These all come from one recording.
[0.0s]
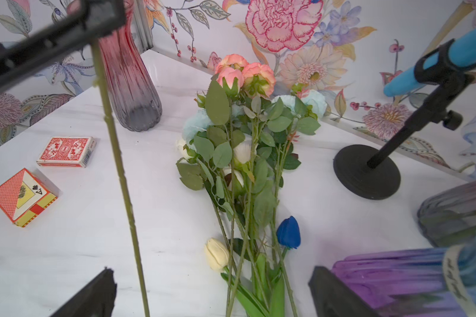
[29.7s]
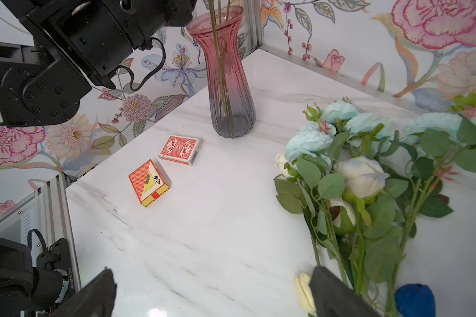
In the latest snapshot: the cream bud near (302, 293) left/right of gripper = right
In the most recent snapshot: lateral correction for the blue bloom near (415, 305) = right
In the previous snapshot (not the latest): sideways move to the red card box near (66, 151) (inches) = left: 11.9
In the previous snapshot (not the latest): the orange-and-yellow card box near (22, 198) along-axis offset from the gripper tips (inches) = 9.0
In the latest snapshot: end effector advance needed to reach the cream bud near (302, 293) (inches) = 4.3
